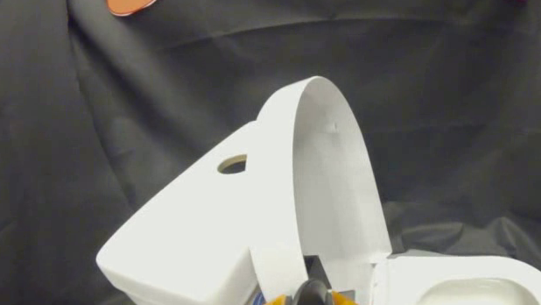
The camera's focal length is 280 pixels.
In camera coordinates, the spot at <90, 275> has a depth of 80 centimeters.
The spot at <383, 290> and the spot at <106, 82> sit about 108 centimeters from each other.
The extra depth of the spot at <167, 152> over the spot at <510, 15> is 49 centimeters.
